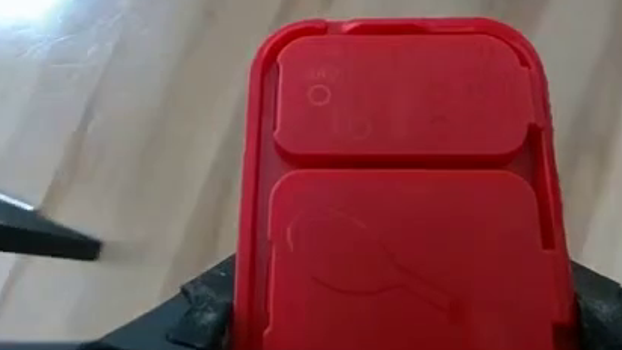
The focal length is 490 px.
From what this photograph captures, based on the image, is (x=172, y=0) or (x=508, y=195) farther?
(x=172, y=0)

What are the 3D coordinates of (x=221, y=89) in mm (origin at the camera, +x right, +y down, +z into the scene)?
(-47, -45, 262)

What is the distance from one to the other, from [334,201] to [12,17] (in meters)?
0.319

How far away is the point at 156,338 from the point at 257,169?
0.029m

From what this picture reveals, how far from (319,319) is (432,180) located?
0.026 m

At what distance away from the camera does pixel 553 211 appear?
0.072m

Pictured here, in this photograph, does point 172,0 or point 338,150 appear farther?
point 172,0

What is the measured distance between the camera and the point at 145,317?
0.226 feet

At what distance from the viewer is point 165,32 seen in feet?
0.914

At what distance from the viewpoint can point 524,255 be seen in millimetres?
68

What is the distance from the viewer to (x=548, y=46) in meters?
0.226

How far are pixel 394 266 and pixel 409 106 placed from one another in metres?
0.025

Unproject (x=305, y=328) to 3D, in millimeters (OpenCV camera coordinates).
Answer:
(-1, 21, 67)

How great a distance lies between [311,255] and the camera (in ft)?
0.230

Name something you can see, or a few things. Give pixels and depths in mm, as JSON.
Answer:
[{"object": "red-capped spice container", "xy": [400, 213], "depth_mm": 71}]

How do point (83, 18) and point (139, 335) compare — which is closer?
point (139, 335)

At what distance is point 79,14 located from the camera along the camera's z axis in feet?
0.972

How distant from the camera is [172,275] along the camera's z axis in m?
0.245
